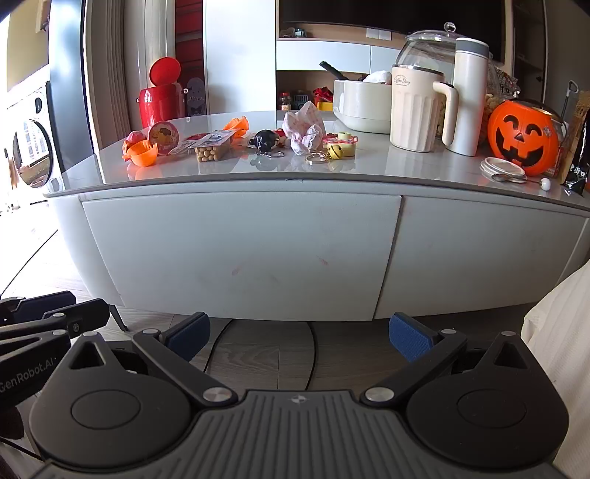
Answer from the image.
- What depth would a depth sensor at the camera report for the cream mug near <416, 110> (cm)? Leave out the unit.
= 35.4
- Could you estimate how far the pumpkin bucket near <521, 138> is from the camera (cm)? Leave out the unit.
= 32.1
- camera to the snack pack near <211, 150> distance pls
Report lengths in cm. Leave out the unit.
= 33.1
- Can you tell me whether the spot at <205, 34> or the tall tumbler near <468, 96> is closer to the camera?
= tall tumbler near <468, 96>
